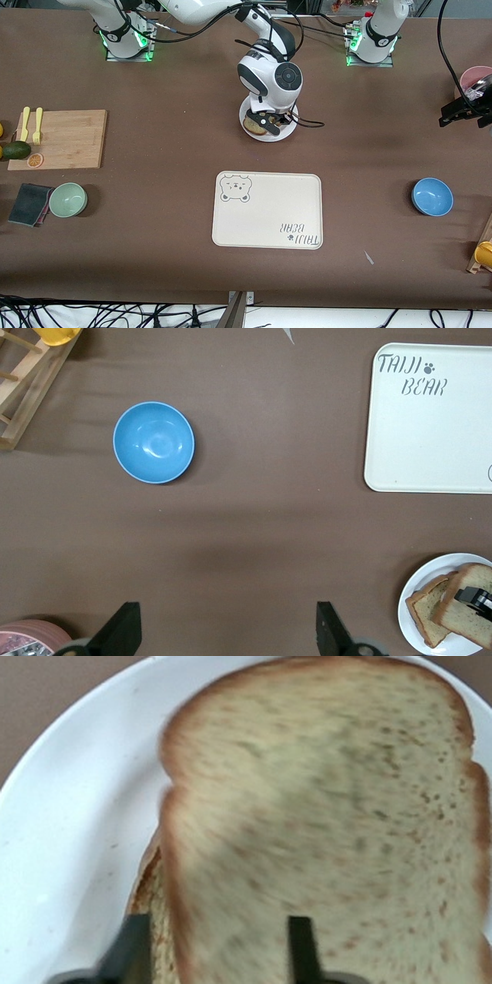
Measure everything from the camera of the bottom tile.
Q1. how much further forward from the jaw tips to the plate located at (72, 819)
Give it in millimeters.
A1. In the gripper's forward direction, the gap from the tips to the plate located at (72, 819) measures 39 mm.

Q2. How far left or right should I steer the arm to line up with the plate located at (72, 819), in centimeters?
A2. The left/right gap between the gripper fingers and the plate located at (72, 819) measures 5.6 cm to the left.

